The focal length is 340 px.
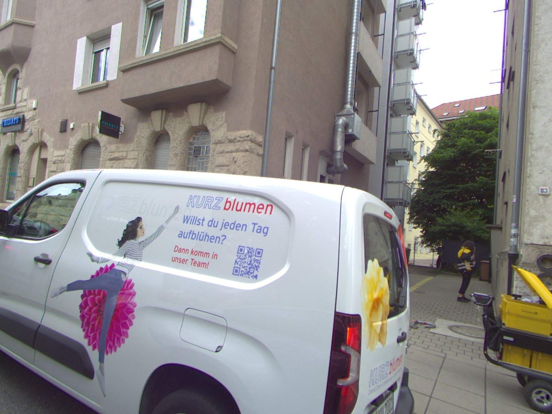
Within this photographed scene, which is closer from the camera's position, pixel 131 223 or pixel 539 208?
pixel 131 223

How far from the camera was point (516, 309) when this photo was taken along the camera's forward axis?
12.6ft

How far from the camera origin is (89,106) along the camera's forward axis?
11.3m

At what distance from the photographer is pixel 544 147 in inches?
193

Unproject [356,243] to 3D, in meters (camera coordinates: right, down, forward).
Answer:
(0.37, 0.16, 1.58)

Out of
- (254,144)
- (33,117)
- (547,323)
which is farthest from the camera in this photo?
(33,117)

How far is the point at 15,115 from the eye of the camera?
46.4ft

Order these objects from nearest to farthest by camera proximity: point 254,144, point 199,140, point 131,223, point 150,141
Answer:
point 131,223 → point 254,144 → point 199,140 → point 150,141

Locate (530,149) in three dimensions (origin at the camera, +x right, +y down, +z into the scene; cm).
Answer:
(367, -79, 499)

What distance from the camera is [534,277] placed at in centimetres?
381

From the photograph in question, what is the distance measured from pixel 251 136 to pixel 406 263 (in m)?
5.99

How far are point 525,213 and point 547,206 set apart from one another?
0.31 m

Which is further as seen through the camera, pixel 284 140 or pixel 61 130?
pixel 61 130

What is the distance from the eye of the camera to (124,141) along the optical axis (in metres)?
10.1

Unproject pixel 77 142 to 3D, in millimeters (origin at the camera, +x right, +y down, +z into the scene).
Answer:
(-6769, -2114, 11541)

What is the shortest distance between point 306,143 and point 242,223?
854 cm

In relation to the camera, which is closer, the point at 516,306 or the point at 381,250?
the point at 381,250

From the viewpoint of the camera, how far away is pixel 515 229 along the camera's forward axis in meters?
6.44

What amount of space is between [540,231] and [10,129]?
699 inches

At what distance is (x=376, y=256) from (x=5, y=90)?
61.7ft

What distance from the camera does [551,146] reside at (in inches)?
192

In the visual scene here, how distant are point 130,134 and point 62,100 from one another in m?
4.42

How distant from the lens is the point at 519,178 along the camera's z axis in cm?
654
